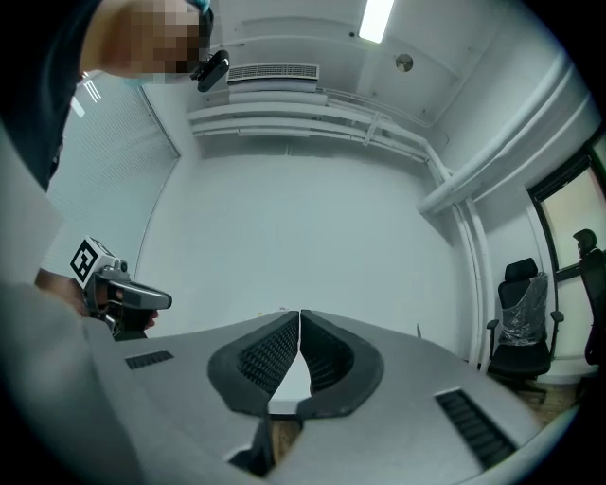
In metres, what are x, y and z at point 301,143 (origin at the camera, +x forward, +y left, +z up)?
(1.694, 0.022, 1.287)

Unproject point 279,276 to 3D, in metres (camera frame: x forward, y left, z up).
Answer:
(1.102, 0.185, -0.285)

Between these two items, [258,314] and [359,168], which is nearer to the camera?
[258,314]

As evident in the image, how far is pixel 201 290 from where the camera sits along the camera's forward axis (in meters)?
0.990

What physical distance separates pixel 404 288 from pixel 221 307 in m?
1.608

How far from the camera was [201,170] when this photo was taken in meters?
1.443

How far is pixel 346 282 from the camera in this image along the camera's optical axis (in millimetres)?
1133

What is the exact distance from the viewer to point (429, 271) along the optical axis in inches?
47.84

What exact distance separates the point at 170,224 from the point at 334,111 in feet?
6.528

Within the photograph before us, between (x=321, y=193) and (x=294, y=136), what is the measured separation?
1.070 m

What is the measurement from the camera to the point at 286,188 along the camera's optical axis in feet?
4.608

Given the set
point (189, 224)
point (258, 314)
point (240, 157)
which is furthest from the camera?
point (240, 157)

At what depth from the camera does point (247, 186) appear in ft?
4.536

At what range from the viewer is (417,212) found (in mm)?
1462

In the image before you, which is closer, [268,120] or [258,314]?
[258,314]

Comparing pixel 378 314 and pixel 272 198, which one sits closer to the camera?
pixel 378 314

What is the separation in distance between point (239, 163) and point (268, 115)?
642mm

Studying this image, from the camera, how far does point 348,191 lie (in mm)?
1456

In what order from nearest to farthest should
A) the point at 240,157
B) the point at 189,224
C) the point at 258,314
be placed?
the point at 258,314 → the point at 189,224 → the point at 240,157

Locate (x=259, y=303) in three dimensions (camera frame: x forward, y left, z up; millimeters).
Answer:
(1014, 330, -485)

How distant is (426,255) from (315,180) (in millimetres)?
1474

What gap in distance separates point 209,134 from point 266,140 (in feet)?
2.403

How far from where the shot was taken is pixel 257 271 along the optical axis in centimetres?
109.6
